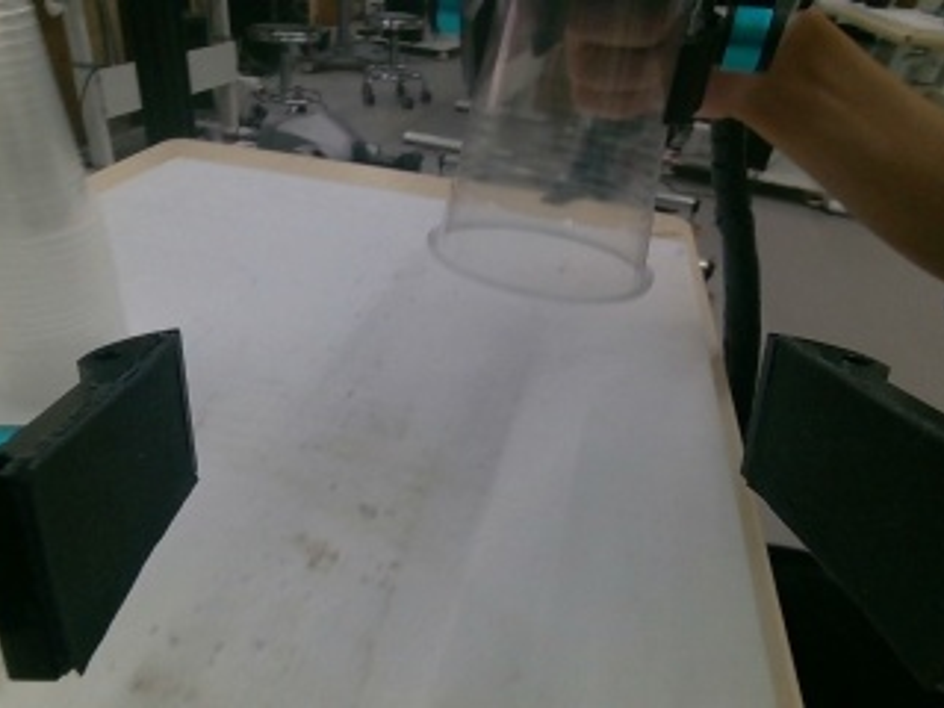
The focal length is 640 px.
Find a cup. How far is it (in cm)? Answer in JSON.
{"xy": [576, 184], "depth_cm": 16.5}
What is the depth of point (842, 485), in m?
0.074
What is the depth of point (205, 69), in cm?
234.1
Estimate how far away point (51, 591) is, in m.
0.065
